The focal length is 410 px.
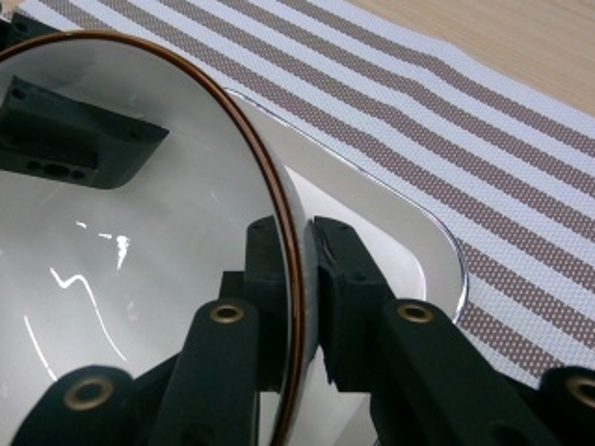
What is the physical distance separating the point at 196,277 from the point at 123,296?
0.032 metres

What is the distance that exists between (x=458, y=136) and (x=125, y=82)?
0.167 meters

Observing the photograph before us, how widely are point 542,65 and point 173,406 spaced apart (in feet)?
0.864

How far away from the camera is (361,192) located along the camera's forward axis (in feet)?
0.567

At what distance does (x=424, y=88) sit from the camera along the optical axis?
0.720ft

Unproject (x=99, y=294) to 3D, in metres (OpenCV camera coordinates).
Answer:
(-0.069, 0.025, 0.135)

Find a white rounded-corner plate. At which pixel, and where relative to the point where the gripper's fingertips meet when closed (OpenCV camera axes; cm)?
(387, 231), offset (3.9, -0.3, 6.1)

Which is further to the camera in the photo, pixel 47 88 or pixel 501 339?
pixel 501 339

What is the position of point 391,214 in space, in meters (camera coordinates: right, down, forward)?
(0.038, -0.003, 0.170)

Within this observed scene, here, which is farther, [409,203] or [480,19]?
[480,19]

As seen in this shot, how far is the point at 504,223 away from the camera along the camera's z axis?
0.607ft

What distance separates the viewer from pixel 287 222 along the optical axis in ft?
0.235

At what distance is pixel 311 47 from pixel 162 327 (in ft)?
0.572

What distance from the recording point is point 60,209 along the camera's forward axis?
0.115 m

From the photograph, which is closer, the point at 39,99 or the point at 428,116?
the point at 39,99

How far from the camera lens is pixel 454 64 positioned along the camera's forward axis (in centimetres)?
22.9

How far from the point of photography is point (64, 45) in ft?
0.261

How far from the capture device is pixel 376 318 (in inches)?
2.81
